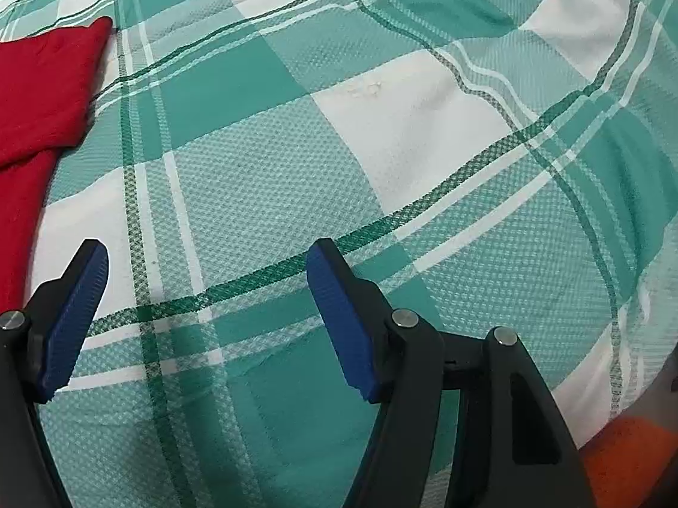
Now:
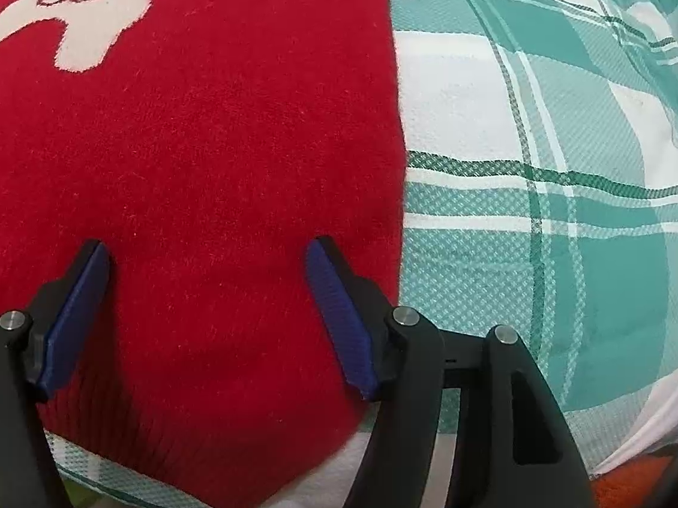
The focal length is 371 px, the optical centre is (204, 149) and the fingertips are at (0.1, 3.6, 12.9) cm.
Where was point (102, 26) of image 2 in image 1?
out of view
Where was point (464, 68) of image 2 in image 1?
[90, 227]
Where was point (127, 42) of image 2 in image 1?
out of view
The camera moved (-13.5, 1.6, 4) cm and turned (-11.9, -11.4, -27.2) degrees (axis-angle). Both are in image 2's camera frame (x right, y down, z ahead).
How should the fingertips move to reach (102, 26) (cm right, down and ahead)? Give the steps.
Same point in image 1: out of view, so can't triangulate
Depth ~ 16.8 cm
Right of the camera ~ -4.9 cm
Down from the camera ~ -6.0 cm
Offset = (right, down, depth) - fingertips = (-4.9, -6.0, 16.8) - (0.1, 3.6, 12.9) = (-5.0, -9.6, 3.9) cm
Between the fingers? no
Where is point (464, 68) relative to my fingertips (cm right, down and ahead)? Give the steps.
Same point in image 1: (90, 227)
Lens distortion: too large to triangulate
Depth ~ 13.1 cm
Right of the camera ~ 11.4 cm
Down from the camera ~ -3.6 cm
Offset = (right, down, depth) - fingertips = (11.4, -3.6, 13.1) - (0.1, 3.6, 12.9) = (11.3, -7.2, 0.2) cm
Between the fingers? no
